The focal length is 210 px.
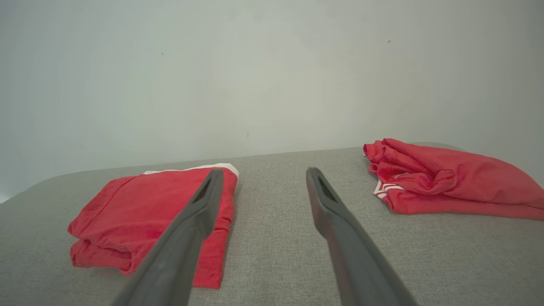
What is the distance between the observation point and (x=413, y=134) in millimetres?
589

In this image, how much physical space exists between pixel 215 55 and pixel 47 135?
66.6cm

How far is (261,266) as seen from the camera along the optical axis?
218mm

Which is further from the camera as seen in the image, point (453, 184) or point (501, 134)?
point (501, 134)

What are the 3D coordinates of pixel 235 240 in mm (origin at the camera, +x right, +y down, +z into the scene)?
(-44, 86, 249)

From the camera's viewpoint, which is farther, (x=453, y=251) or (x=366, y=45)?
(x=366, y=45)

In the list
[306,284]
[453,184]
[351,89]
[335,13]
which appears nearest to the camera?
[306,284]

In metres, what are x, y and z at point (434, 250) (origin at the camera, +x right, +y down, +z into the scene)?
(0.170, 0.085, 0.212)

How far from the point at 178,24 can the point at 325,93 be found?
1.360 feet

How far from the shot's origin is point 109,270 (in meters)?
0.23

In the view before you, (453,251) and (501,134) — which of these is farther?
(501,134)

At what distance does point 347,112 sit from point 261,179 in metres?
0.36

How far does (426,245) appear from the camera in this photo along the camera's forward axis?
0.22m

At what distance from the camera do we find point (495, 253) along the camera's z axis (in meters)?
0.20

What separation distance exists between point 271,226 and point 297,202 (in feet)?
0.18

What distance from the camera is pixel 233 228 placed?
0.27 meters

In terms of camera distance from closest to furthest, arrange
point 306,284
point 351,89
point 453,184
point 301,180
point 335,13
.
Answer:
point 306,284 < point 453,184 < point 301,180 < point 335,13 < point 351,89

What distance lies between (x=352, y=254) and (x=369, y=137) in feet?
2.00

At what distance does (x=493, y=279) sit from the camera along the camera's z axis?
17.9cm

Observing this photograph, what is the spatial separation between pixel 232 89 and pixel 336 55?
287mm

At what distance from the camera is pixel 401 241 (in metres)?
0.23

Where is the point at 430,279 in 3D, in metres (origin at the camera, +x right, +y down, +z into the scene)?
(0.147, 0.103, 0.188)

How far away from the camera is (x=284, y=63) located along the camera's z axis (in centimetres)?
53.7
